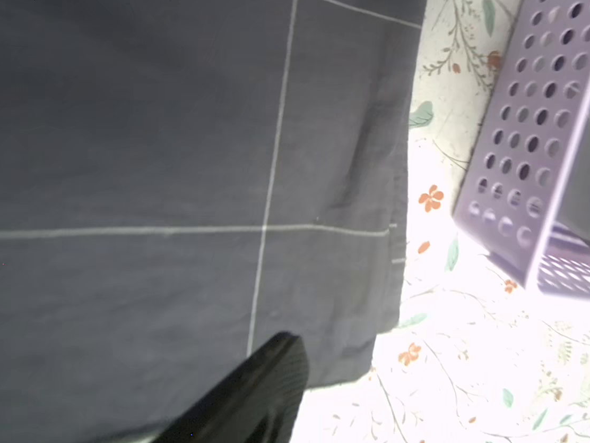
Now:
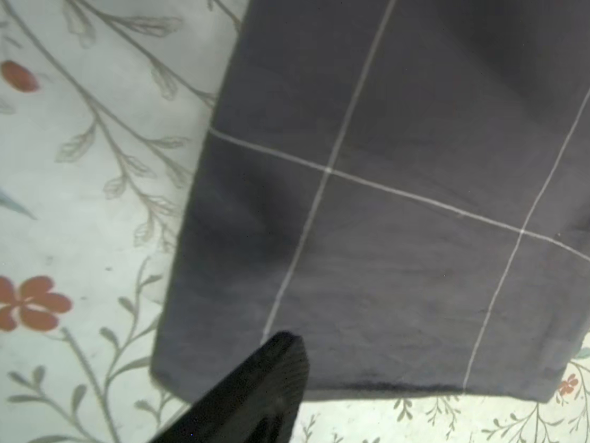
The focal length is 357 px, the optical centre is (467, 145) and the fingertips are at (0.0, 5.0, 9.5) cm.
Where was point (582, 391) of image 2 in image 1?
[430, 354]
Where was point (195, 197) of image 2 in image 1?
out of view
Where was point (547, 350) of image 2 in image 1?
[340, 332]
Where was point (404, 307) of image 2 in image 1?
[128, 345]
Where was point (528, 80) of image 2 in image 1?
[202, 80]
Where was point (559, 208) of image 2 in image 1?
[304, 193]
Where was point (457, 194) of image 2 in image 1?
[154, 214]
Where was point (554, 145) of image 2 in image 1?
[264, 136]
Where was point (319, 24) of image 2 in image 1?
out of view
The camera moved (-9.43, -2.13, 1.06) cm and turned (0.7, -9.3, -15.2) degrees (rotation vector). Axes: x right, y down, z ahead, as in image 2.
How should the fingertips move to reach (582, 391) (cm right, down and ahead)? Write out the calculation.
Same point in image 1: (430, 354)
Lens distortion: small
Corrected for the turn = (430, 354) rotated by (-0.7, 9.3, 15.2) degrees = (434, 347)
Disparity in x = 434 - 582 = -148 px
Pixels from centre = 434 - 467 = -33 px
Depth = (focal length * move right - pixels from centre * move ahead) / disparity = (357 * (-9.43) - (-33) * 1.06) / (-148) = (-3366.51 - (-34.98)) / (-148) = -3331.53 / (-148) = 22.5 cm
Right of the camera: about 7.3 cm
Down from the camera: about 14.5 cm
From the fingertips = (right, down, depth) - fingertips = (7.3, 14.5, 22.5) - (0.0, 5.0, 9.5) = (7.3, 9.5, 13.0) cm
If I closed now, would that point be between the fingertips? no
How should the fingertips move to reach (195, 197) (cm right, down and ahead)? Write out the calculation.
Same point in image 1: out of view, so can't triangulate
Estimated depth: about 11.2 cm
Right of the camera = (x - centre x) * depth / focal length = (195 - 467) * 11.2 / 357 = -8.5 cm
Down from the camera = (y - centre y) * depth / focal length = (197 - 145) * 11.2 / 357 = 1.6 cm
From the fingertips = (right, down, depth) - fingertips = (-8.5, 1.6, 11.2) - (0.0, 5.0, 9.5) = (-8.5, -3.4, 1.7) cm
If I closed now, would that point be between the fingertips? no
